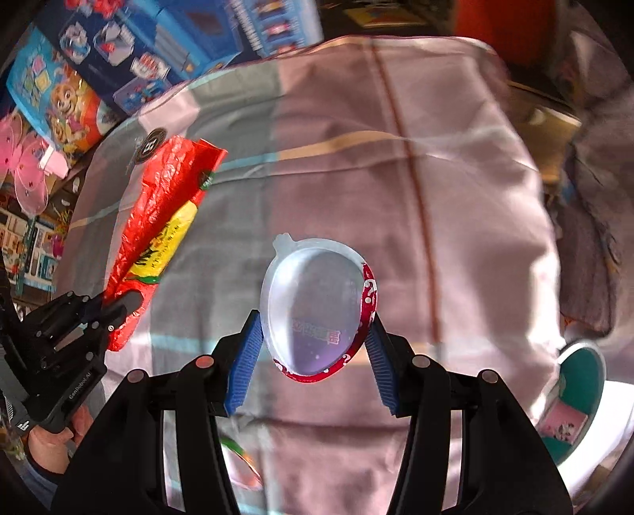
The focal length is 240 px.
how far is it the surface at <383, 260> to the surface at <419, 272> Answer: That's roughly 32 mm.
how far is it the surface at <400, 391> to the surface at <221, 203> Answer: That's roughly 252 mm.
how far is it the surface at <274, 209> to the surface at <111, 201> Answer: That's roughly 344 mm.
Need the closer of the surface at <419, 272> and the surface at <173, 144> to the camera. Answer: Pretty sure it's the surface at <173, 144>.
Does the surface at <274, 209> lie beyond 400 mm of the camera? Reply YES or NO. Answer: NO
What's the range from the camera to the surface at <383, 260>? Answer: 201 mm.
